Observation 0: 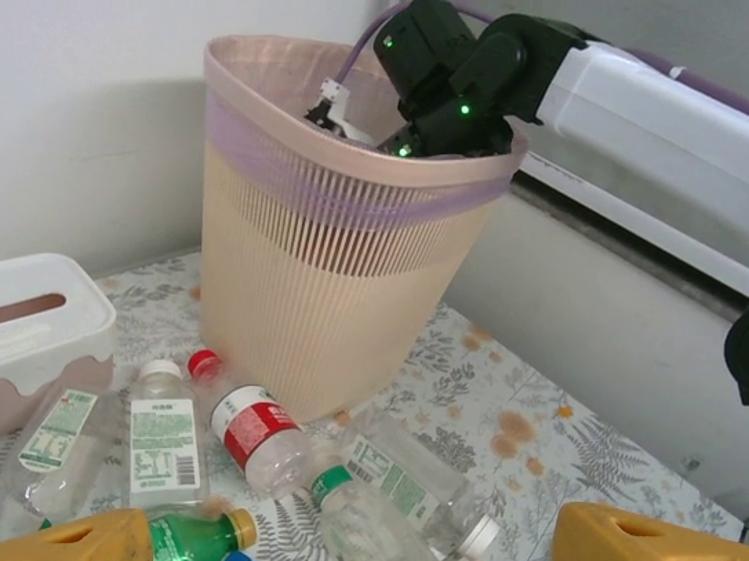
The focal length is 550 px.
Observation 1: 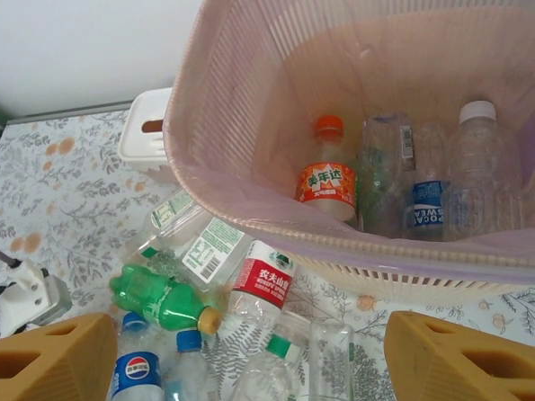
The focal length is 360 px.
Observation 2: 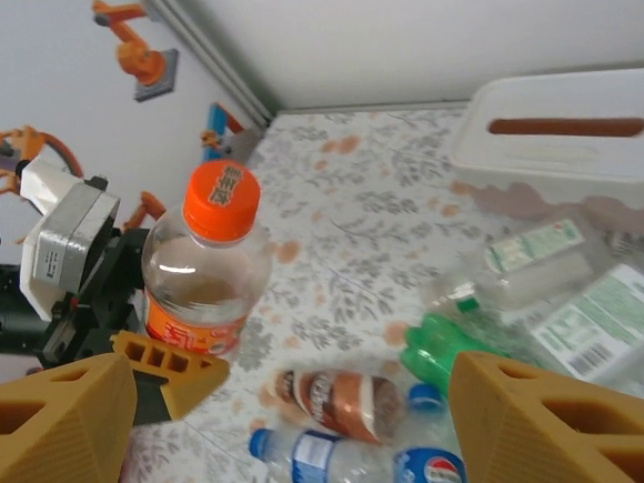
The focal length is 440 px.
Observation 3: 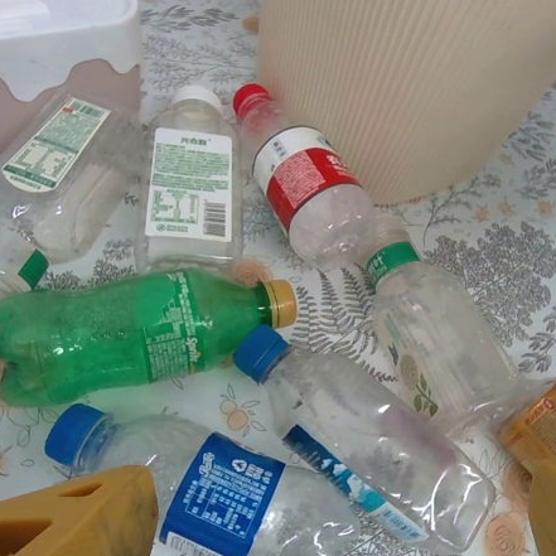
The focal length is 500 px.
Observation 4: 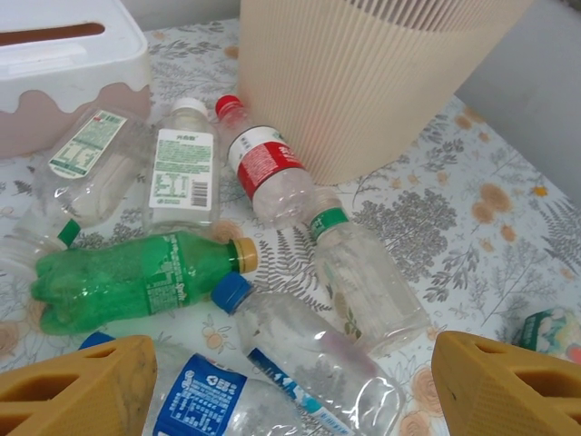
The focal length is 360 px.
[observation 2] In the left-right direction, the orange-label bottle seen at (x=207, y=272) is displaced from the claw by 1.5 in to the left.
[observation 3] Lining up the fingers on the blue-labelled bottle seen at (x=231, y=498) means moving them 1.9 in to the left and 4.2 in down.
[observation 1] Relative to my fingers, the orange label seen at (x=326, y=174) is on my right.
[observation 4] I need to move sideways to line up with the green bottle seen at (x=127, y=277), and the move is 4.6 in to the left.
